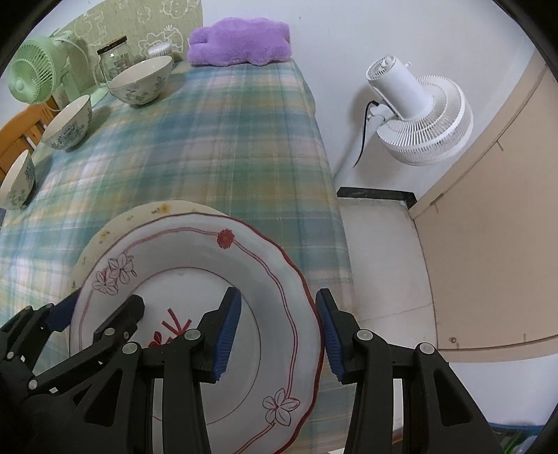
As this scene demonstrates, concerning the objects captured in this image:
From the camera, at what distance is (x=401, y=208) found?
111.5 centimetres

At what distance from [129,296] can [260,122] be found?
0.26 metres

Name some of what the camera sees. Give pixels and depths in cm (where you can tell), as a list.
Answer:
- purple plush (241, 40)
- white fan (419, 119): 35.6 cm

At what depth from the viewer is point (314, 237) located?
0.672 ft

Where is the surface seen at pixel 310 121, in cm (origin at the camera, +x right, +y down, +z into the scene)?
(4.8, -17.2, 27.7)

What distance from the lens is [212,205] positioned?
20.9 cm

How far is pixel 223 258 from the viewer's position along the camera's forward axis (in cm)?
12.6

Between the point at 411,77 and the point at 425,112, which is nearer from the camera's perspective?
the point at 411,77

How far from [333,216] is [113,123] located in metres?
0.40

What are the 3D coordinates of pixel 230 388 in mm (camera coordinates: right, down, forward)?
(-27, 85, 99)

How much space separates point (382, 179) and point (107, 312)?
111.4 cm

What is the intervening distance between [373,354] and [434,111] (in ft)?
1.72

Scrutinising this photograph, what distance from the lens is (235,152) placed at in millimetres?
240

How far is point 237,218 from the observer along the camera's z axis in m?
0.21

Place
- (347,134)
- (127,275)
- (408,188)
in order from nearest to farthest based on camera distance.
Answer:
(127,275) < (347,134) < (408,188)

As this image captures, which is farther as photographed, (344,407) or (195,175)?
(195,175)

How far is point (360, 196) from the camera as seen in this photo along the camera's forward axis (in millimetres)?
1089

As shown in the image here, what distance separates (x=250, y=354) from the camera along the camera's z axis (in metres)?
0.11
